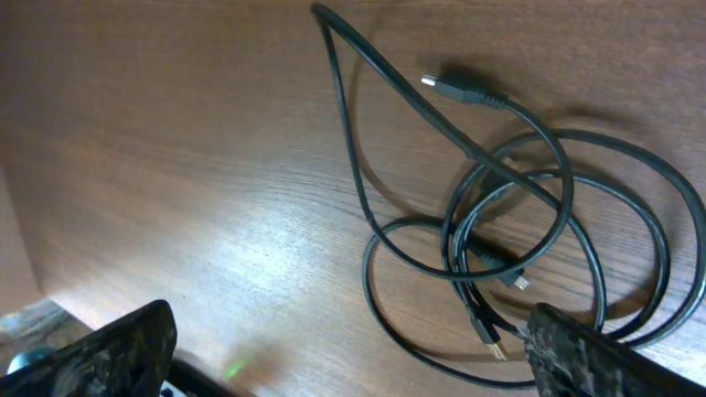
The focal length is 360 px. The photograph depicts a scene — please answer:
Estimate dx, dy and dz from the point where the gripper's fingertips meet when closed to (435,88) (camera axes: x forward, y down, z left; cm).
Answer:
(13.1, -10.3, -5.4)

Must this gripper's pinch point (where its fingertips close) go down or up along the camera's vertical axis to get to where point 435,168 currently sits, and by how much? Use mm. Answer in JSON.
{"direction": "up", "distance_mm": 56}

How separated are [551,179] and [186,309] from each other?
468 millimetres

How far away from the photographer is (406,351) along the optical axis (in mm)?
311

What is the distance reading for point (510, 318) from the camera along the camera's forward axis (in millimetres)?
260

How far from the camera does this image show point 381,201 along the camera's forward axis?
11.31 inches

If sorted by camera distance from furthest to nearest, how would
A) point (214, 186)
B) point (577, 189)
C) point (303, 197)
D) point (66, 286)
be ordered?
point (66, 286) → point (214, 186) → point (303, 197) → point (577, 189)

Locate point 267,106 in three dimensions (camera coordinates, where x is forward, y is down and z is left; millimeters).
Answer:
(320, -81, 74)

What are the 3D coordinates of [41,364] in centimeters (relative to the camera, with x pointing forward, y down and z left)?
(6.1, 2.9, 5.3)

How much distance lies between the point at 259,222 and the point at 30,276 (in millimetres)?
759

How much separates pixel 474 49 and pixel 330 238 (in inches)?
7.52

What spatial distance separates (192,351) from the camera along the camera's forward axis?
51.3 cm

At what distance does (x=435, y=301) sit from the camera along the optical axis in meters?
0.287

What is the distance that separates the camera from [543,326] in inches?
3.44

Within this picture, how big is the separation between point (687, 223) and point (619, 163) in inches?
1.82

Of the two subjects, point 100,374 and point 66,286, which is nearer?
point 100,374

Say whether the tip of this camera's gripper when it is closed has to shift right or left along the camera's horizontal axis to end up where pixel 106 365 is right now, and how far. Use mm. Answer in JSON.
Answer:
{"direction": "left", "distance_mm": 47}

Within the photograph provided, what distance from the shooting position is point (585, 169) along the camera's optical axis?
0.693ft

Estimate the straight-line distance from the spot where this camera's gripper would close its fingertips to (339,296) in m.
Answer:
0.251

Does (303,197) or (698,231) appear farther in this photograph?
(303,197)

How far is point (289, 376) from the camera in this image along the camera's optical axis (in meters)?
0.413

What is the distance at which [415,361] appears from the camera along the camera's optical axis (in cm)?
31.4

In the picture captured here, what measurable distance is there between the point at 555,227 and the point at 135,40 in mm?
442

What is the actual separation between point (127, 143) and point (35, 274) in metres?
0.565

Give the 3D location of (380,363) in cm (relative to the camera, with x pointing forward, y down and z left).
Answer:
(33.6, 15.7, -2.8)

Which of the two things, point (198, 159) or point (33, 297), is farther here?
point (33, 297)

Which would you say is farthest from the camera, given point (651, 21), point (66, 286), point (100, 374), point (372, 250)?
point (66, 286)
